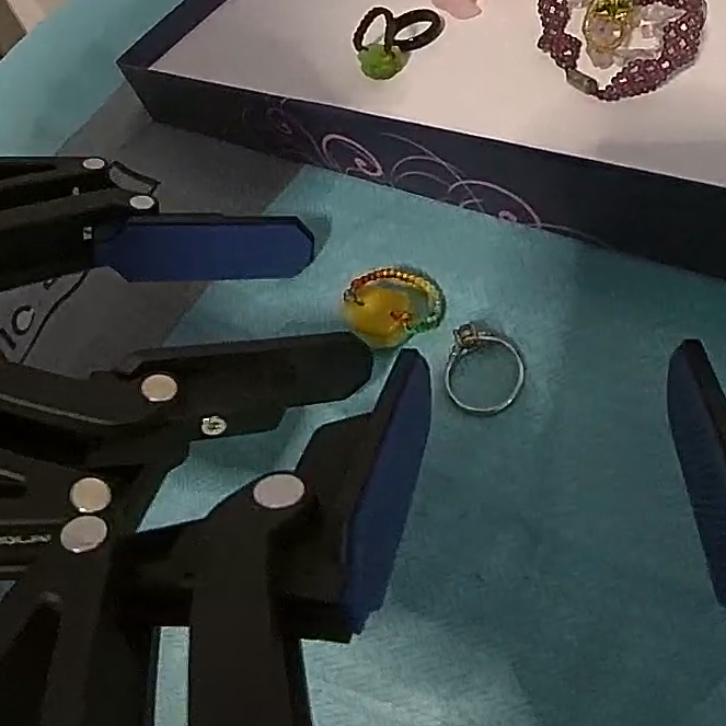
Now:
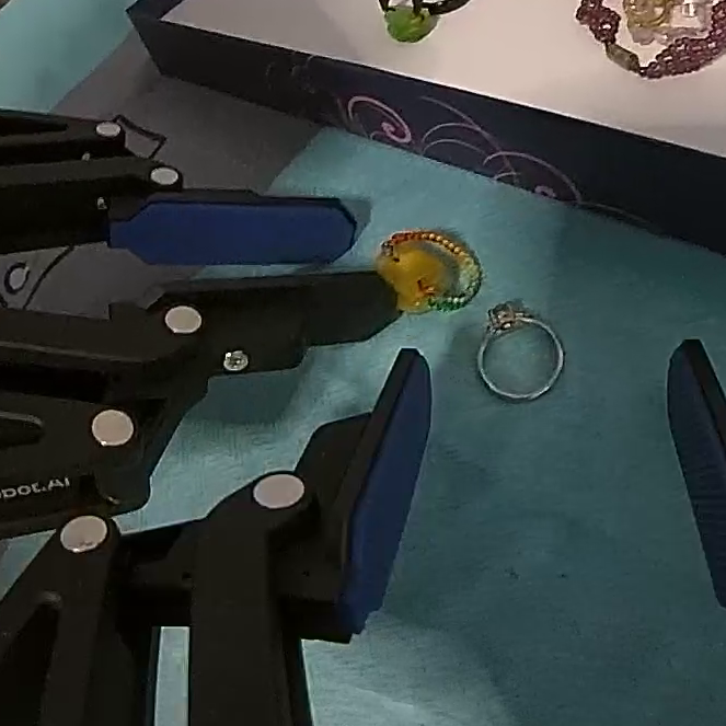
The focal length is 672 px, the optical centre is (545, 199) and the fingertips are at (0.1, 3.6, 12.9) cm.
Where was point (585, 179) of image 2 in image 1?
[544, 203]
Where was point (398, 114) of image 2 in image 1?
[368, 150]
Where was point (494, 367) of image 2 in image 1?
[460, 383]
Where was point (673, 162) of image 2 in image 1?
[626, 183]
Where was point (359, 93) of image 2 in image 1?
[332, 132]
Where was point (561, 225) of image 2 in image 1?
[522, 246]
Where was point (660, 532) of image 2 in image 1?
[619, 535]
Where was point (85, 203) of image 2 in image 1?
[75, 235]
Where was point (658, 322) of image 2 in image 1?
[616, 335]
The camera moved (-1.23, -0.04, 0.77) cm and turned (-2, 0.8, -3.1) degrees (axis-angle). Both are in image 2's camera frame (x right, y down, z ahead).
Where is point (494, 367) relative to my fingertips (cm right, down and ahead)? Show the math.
Match in image 1: (460, 383)
Lens distortion: small
Corrected for the turn = (460, 383) rotated by (2, -0.8, 3.1) degrees = (442, 353)
Parallax in x = 442 − 494 = -52 px
Pixels from centre = 442 − 545 = -103 px
Depth = (focal length × move right − pixels from centre × move ahead) / parallax = (672 × (-1.23) − (-103) × 0.77) / (-52) = (-826.56 − (-79.31)) / (-52) = -747.25 / (-52) = 14.4 cm
Right of the camera = (x − centre x) × depth / focal length = (494 − 545) × 14.4 / 672 = -1.1 cm
Down from the camera = (y − centre y) × depth / focal length = (367 − 199) × 14.4 / 672 = 3.6 cm
From the fingertips = (right, down, depth) − fingertips = (-1.1, 3.6, 14.4) − (0.1, 3.6, 12.9) = (-1.2, 0.0, 1.5) cm
Between the fingers? maybe
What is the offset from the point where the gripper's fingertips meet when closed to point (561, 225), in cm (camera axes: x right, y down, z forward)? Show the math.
Match in image 1: (522, 246)
Lens distortion: small
Corrected for the turn = (522, 246) rotated by (2, -0.8, 3.1) degrees = (511, 221)
Parallax in x = 511 − 561 = -50 px
Pixels from centre = 511 − 545 = -34 px
Depth = (focal length × move right − pixels from centre × move ahead) / parallax = (672 × (-1.23) − (-34) × 0.77) / (-50) = (-826.56 − (-26.18)) / (-50) = -800.38 / (-50) = 16.0 cm
Right of the camera = (x − centre x) × depth / focal length = (561 − 545) × 16.0 / 672 = 0.4 cm
Down from the camera = (y − centre y) × depth / focal length = (225 − 199) × 16.0 / 672 = 0.6 cm
From the fingertips = (right, down, depth) − fingertips = (0.4, 0.6, 16.0) − (0.1, 3.6, 12.9) = (0.3, -3.0, 3.1) cm
Between the fingers? no
